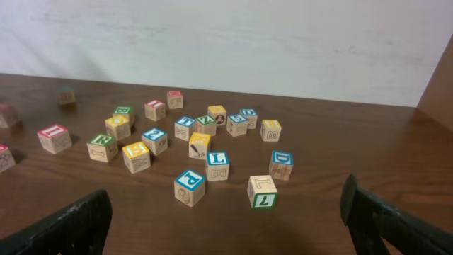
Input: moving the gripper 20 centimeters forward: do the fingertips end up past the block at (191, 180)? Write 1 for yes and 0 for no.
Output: 1
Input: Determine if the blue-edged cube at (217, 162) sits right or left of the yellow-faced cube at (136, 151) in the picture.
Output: Right
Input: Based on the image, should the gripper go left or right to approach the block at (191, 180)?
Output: Left
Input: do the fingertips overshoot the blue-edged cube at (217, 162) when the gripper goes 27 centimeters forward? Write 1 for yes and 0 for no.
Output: 1
